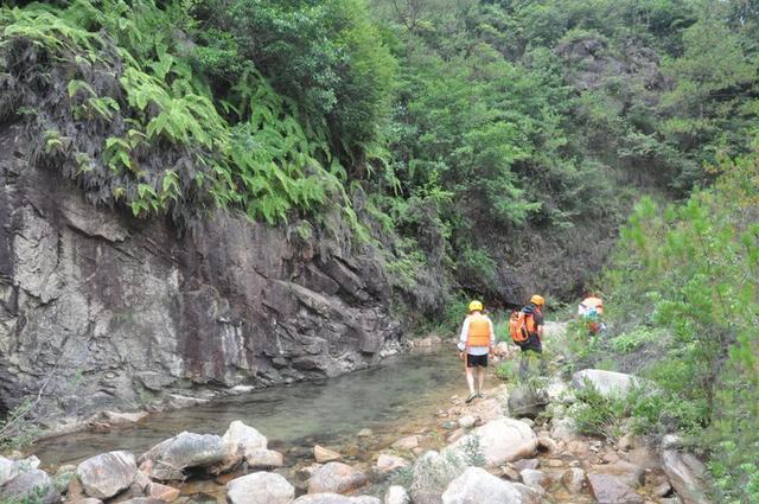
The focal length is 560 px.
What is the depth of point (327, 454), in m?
7.018
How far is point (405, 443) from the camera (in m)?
7.350
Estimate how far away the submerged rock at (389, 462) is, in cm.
658.6
